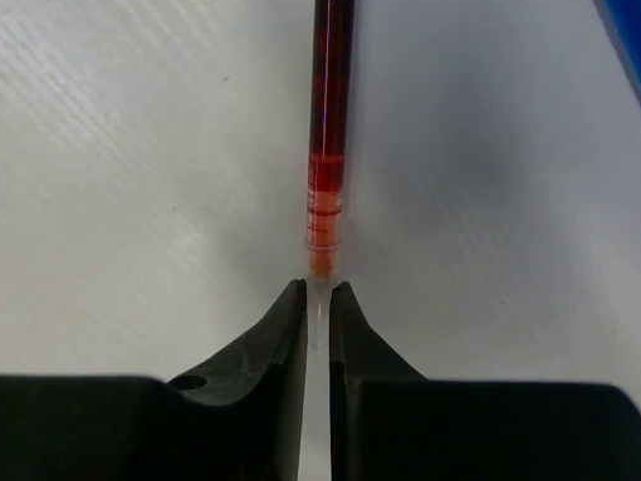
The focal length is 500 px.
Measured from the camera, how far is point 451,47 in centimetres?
12.2

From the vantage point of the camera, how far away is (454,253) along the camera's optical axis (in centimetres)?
15.1

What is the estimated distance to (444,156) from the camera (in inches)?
5.35

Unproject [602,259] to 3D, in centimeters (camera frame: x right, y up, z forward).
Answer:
(9.0, -0.6, 15.3)

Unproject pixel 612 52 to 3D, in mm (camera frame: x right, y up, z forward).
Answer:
(76, 49, 123)

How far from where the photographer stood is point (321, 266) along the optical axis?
0.487 feet

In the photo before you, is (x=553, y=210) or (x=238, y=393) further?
(x=553, y=210)

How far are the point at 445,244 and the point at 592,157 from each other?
0.159 feet

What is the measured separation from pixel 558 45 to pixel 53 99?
0.130m

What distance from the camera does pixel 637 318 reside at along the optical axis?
16.5 cm

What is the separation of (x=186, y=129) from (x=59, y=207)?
0.147 feet

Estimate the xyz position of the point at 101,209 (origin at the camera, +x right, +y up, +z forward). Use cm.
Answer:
(-6.2, 0.9, 14.2)

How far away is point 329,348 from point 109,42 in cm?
9.1

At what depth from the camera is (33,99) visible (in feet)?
0.418

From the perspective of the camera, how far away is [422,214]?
0.144 metres

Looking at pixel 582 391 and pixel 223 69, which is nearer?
pixel 582 391

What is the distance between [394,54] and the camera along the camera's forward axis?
0.123 metres

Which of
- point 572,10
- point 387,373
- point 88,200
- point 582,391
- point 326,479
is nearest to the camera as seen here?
point 582,391

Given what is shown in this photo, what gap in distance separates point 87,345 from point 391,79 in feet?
0.423

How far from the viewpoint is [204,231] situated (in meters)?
0.146

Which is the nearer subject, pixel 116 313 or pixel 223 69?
pixel 223 69

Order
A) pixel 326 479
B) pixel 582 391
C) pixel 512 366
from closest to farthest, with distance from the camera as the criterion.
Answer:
pixel 582 391, pixel 326 479, pixel 512 366

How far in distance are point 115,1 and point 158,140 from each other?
34mm
